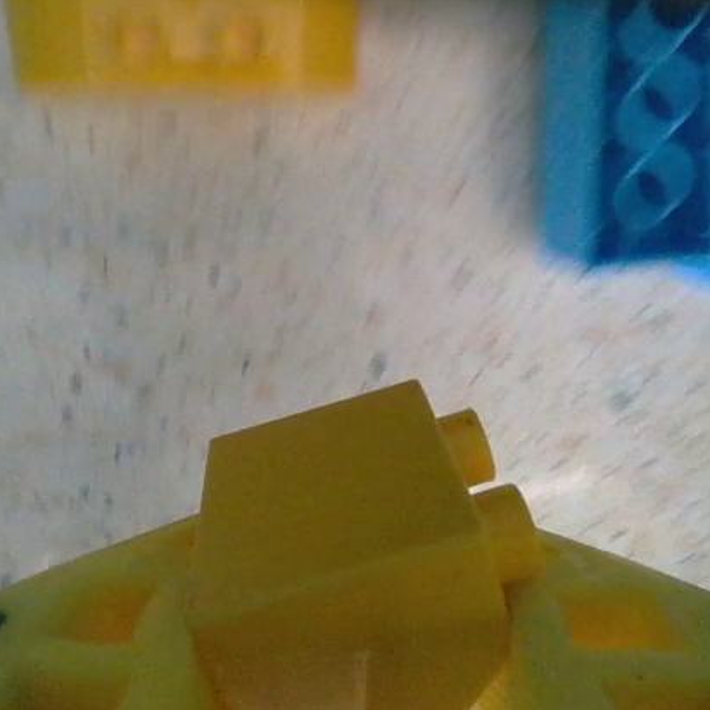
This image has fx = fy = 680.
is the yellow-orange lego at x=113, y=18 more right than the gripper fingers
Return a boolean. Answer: False
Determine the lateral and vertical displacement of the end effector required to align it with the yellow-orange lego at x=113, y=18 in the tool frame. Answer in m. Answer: Shift 0.04m left and 0.06m up.
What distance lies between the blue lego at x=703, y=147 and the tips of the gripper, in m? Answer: The blue lego at x=703, y=147 is 0.10m away.
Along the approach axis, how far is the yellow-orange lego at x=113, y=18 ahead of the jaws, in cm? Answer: About 5cm, forward only.
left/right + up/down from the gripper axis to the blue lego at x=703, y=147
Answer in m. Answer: Shift 0.07m right and 0.04m up.
